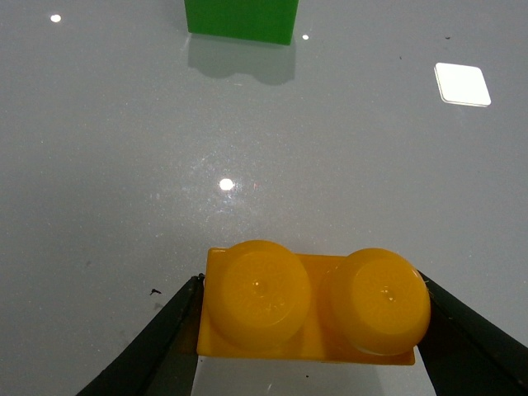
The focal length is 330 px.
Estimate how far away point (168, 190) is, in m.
0.154
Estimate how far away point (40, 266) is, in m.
0.134
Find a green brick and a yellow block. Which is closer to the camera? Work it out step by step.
Green brick: at (241, 18), depth ≈ 18.6 cm
Yellow block: at (313, 304), depth ≈ 8.7 cm
Comparison: 8.7 < 18.6
Closer to the camera: yellow block
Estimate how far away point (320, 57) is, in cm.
20.4
